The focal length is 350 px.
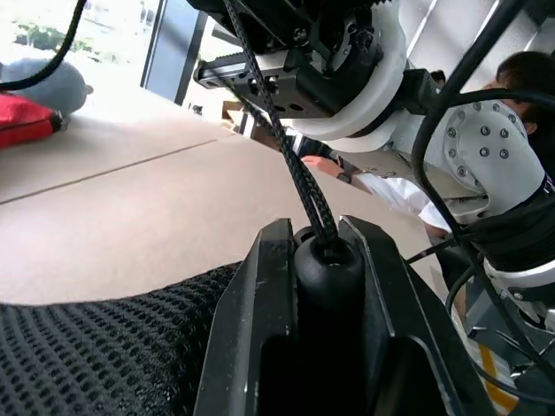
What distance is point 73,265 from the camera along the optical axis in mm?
214

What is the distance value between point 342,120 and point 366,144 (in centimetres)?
2.6

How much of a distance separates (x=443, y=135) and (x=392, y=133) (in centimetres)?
3.3

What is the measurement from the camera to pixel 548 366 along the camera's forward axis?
219 mm

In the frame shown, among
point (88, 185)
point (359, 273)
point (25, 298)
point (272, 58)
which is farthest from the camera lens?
point (88, 185)

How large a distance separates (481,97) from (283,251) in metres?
0.147

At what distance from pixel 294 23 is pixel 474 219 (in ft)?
0.538

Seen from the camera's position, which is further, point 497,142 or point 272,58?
point 497,142

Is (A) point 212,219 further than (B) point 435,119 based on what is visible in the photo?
Yes

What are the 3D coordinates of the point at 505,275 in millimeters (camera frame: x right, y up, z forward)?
(149, -44, 225)

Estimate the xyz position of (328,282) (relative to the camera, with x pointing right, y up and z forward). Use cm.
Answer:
(1.0, -1.5, 6.8)

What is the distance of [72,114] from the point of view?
41.6 cm

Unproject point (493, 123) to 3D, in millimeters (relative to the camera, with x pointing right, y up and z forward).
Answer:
(115, 45, 184)

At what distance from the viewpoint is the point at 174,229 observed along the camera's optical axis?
29.2 cm

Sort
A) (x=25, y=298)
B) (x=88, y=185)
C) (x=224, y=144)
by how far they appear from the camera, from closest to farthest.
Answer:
1. (x=25, y=298)
2. (x=88, y=185)
3. (x=224, y=144)

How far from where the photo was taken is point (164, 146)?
445 millimetres

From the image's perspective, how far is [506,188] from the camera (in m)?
0.192

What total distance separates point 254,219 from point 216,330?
29.6 centimetres

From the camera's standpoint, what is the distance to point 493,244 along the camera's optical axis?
0.699ft

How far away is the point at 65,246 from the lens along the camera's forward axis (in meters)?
0.226

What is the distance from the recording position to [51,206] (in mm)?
258
